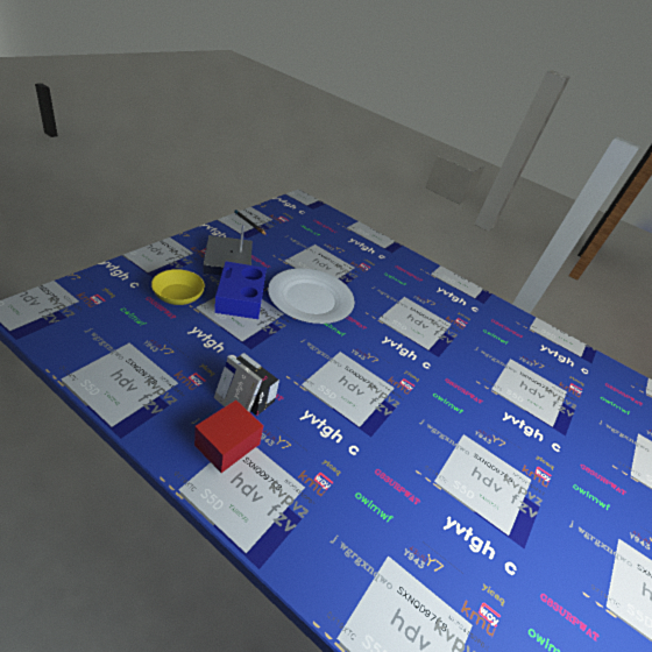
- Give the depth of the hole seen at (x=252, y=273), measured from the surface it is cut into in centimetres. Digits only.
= 2.2
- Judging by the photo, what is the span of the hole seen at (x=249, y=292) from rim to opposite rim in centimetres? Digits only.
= 3.1
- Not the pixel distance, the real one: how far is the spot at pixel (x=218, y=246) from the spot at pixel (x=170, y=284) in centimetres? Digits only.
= 14.8
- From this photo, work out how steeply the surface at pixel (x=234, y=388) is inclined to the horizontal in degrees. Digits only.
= 73
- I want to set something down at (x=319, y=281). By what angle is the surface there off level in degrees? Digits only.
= 15
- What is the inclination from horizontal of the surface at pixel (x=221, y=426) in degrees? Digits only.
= 0
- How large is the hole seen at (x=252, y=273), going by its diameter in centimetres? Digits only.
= 4.0
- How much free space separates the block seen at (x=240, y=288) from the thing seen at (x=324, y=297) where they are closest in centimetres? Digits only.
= 1.0
